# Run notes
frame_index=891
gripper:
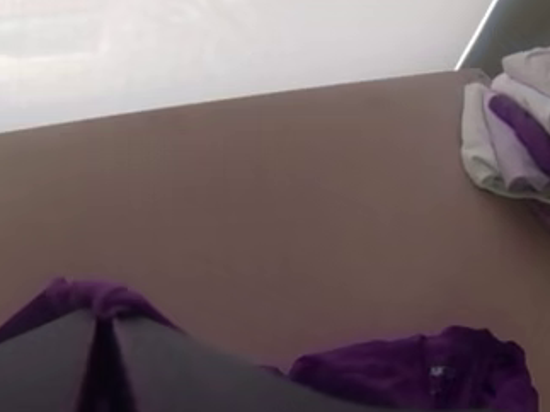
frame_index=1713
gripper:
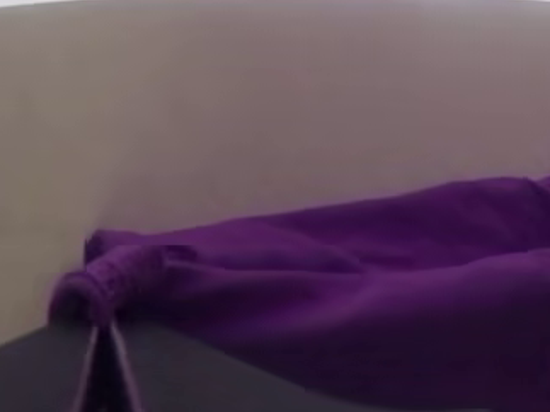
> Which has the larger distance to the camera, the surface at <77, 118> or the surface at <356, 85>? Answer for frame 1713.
The surface at <356, 85>.
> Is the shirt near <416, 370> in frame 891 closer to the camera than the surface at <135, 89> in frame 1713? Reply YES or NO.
NO.
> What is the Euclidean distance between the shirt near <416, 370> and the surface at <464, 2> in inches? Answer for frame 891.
36.2 inches.
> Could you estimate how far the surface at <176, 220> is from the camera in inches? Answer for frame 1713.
11.2 inches.
